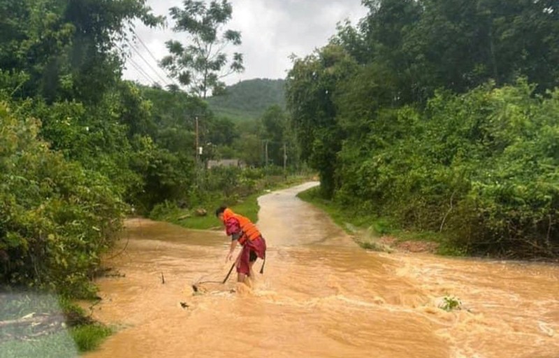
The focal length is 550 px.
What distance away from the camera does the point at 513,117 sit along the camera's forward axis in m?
15.9

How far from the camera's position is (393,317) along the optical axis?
8.23 metres

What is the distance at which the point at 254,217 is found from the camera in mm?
24781

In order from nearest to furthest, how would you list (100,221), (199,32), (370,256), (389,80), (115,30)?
(100,221) → (370,256) → (115,30) → (389,80) → (199,32)

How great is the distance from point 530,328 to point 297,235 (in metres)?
12.2

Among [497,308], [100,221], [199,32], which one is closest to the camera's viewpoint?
[497,308]

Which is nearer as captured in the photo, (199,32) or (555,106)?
(555,106)

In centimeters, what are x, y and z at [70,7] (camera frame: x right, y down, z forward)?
(-622, -510, 1633)

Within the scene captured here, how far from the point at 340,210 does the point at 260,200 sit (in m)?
10.4

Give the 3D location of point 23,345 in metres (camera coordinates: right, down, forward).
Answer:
(-2.68, 1.74, 5.74)

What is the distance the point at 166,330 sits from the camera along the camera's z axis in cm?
722

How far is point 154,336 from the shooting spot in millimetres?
6883

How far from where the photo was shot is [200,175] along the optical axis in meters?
34.4

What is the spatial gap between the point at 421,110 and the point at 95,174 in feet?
51.1

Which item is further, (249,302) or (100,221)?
(100,221)

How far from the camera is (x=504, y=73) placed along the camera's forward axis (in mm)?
22656

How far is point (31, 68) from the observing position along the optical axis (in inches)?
604

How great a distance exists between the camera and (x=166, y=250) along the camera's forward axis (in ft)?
52.8

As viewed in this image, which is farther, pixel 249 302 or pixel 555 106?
pixel 555 106

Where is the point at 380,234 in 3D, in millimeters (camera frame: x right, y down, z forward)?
(3337, 1836, 18156)

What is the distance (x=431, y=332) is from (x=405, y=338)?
0.50 metres

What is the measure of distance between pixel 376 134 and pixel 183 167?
10.7m

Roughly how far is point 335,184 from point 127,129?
14.7 meters
